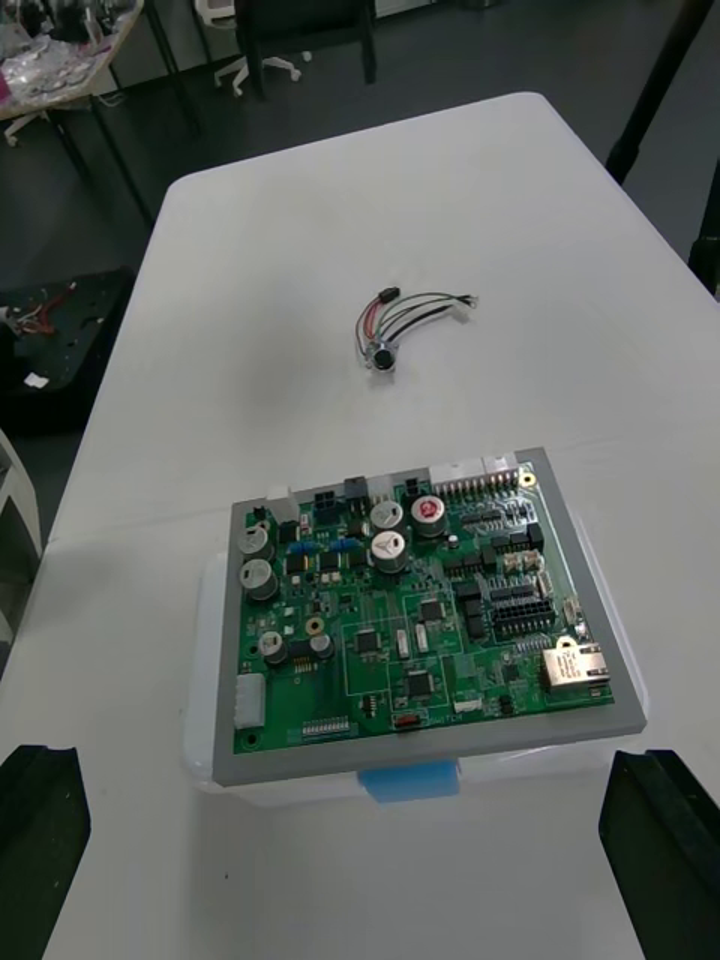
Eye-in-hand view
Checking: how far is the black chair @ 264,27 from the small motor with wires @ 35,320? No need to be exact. About 1.85m
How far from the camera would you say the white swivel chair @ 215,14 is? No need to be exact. About 3.35m
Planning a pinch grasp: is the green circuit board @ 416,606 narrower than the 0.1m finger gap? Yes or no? No
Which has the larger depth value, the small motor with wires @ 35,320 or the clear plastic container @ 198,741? The small motor with wires
